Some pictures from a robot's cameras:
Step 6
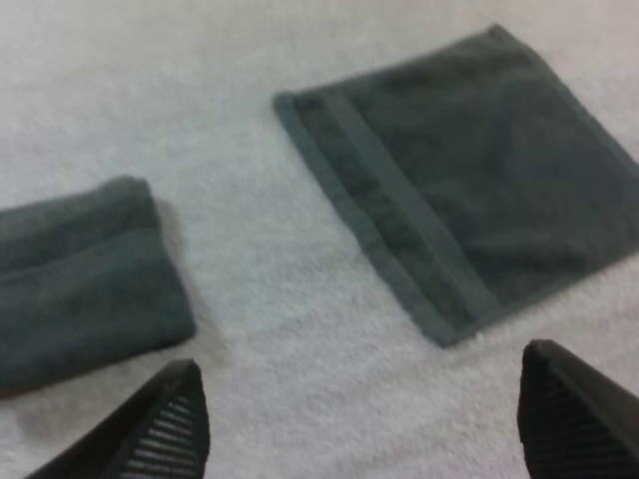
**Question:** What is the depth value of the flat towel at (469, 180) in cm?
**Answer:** 48.1 centimeters

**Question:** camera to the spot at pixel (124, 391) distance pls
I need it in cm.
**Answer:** 37.5 centimeters

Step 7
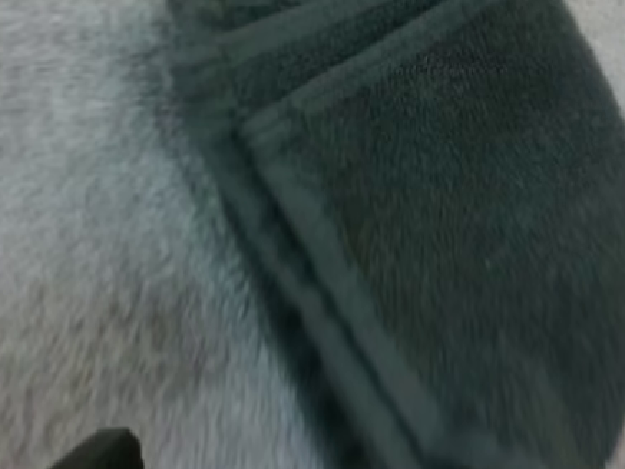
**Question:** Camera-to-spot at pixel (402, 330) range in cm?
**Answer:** 18.9 centimeters

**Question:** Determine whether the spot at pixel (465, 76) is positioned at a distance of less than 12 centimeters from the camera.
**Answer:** nope

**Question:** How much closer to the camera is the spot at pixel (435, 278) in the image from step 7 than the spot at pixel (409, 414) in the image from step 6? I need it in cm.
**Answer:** 18.1 centimeters

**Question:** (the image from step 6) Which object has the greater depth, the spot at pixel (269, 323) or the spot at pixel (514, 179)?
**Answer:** the spot at pixel (514, 179)

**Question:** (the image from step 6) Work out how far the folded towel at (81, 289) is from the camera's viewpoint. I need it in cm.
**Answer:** 38.3 centimeters

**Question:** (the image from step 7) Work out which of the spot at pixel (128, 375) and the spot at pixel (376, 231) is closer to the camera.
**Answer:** the spot at pixel (128, 375)

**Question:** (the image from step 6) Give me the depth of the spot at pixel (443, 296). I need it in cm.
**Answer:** 42.5 centimeters

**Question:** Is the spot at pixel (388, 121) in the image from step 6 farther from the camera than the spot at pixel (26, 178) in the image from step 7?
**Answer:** yep

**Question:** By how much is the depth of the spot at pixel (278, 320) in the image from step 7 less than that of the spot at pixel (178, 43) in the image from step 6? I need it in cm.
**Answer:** 35.5 centimeters

